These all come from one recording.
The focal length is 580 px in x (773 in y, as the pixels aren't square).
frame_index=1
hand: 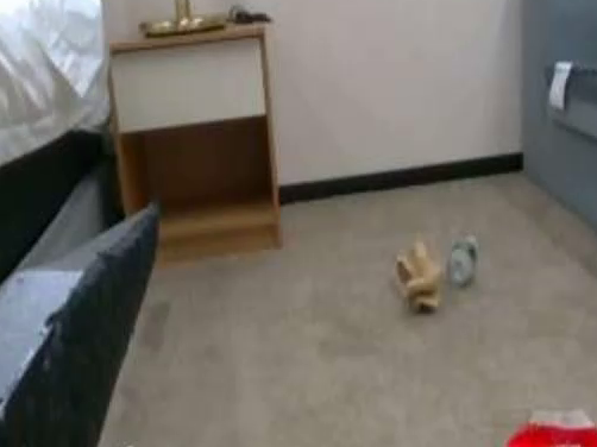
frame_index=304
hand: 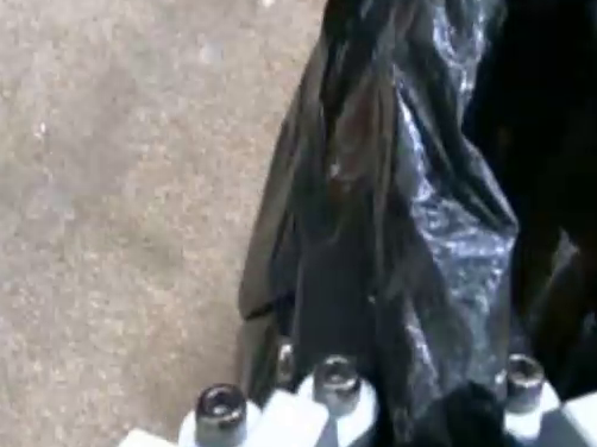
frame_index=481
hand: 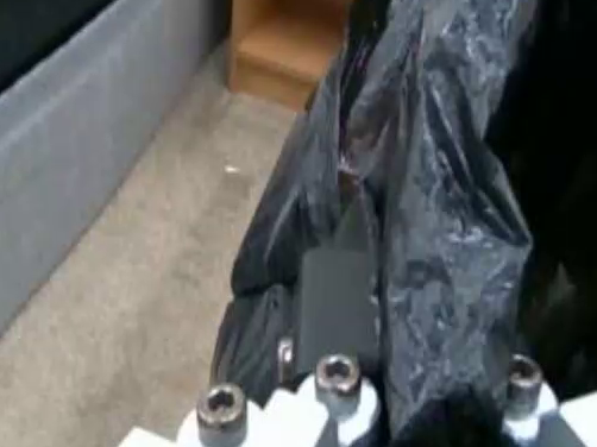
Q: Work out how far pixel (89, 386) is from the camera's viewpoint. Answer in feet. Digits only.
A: 2.2
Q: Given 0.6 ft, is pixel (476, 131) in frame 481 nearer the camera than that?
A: Yes
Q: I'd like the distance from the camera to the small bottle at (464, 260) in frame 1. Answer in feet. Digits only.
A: 4.2
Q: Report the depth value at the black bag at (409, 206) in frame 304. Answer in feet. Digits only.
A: 0.3
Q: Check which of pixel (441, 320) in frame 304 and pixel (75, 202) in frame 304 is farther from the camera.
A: pixel (75, 202) in frame 304
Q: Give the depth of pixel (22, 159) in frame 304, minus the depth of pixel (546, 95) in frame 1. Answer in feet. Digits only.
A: -4.4
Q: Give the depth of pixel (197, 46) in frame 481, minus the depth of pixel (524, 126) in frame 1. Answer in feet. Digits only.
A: -2.5
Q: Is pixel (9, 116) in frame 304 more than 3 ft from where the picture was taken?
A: No
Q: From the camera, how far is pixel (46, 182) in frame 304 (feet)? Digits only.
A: 1.1
